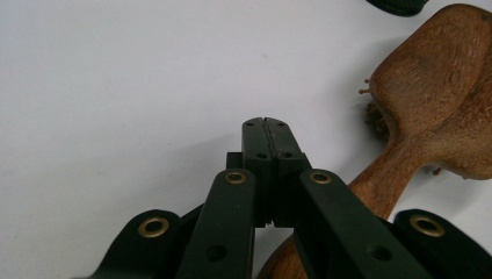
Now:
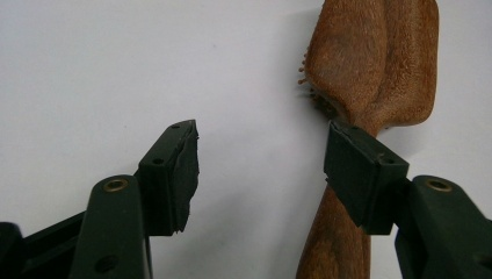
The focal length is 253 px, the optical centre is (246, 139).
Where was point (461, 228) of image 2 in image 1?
on the gripper
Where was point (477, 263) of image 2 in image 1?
on the gripper
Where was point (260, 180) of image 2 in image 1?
hidden
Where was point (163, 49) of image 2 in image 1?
[209, 53]
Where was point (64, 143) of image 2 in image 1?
[100, 157]
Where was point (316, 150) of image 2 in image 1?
hidden
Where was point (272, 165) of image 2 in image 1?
hidden
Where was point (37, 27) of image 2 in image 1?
[72, 13]
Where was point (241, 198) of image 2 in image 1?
hidden
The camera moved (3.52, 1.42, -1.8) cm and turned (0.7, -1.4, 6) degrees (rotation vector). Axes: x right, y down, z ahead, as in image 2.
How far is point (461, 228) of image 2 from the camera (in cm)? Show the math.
Match in image 1: it moves with the camera, so can't triangulate
Estimated depth: about 5.5 cm
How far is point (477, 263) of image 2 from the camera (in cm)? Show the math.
Match in image 1: it moves with the camera, so can't triangulate
Estimated depth: about 4.8 cm
